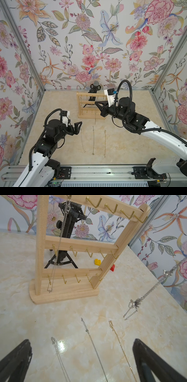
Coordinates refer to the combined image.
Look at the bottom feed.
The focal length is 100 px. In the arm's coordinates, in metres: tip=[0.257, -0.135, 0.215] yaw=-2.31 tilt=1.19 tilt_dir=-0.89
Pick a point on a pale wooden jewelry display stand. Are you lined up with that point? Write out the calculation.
Pale wooden jewelry display stand: pixel (63, 295)
Going straight down, the gripper lands at: (52, 366)
Error right in the image ≈ 0.003 m
Error up in the image ≈ 0.179 m
Image right, in the arm's axes = (cos(yaw), sin(yaw)) = (cos(-2.31), sin(-2.31)) = (-0.674, -0.739)
Image up, in the arm's axes = (-sin(yaw), cos(yaw)) = (0.739, -0.674)
Move = error right × image right + error up × image up = 0.003 × (-0.674, -0.739) + 0.179 × (0.739, -0.674) = (0.130, -0.123) m
Target = tip + move = (0.257, -0.135) + (0.130, -0.123) = (0.387, -0.258) m
Distance to move = √(0.130² + (-0.123)²) = 0.179 m
Lined up (within 0.02 m)? 0.179 ≥ 0.02, so no
